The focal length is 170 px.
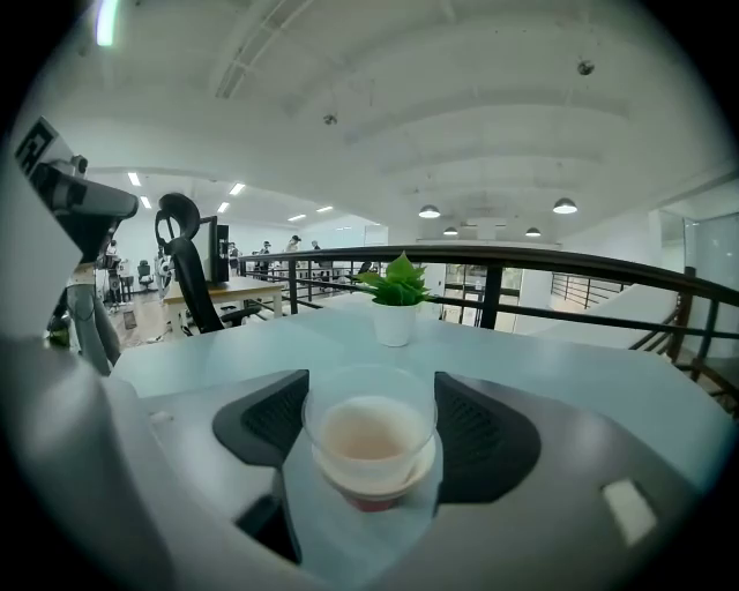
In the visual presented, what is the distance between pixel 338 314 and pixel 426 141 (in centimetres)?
425.8

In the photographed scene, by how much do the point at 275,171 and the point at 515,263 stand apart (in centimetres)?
405.4

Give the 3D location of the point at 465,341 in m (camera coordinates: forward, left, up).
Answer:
(0.409, -0.246, -0.136)

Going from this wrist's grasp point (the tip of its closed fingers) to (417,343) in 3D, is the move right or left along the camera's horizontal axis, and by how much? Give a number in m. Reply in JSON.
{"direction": "right", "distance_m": 0.121}

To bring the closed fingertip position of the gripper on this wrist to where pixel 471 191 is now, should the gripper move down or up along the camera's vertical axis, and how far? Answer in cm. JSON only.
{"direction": "up", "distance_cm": 296.4}

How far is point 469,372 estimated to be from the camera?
0.921ft

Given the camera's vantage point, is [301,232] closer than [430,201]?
No

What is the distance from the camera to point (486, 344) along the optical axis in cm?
38.6

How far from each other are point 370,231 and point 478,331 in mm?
6376

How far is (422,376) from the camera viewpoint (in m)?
0.280

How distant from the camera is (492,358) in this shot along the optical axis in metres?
0.321

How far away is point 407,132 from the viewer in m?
2.803

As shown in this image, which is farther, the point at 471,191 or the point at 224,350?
the point at 471,191

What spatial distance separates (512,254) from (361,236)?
249.19 inches

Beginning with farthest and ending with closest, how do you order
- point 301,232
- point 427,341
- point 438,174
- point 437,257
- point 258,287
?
point 301,232 → point 438,174 → point 258,287 → point 437,257 → point 427,341

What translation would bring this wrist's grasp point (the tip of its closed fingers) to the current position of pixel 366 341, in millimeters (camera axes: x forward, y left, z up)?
(315, 3, -77)

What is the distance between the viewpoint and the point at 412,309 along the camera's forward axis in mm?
363

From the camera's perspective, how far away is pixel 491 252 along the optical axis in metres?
0.586

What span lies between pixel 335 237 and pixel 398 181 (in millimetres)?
3315

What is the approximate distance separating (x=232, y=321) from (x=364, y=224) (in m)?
6.190

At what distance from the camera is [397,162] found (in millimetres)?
3868

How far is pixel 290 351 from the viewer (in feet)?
1.149

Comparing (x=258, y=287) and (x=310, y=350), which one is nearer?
(x=310, y=350)

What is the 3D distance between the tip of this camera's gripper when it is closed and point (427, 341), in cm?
35.6

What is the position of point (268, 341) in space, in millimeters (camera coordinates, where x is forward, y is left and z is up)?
(385, 253, -130)

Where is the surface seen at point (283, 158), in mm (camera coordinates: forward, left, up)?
(2826, 1763, 2628)

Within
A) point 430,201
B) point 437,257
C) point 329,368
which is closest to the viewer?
point 329,368
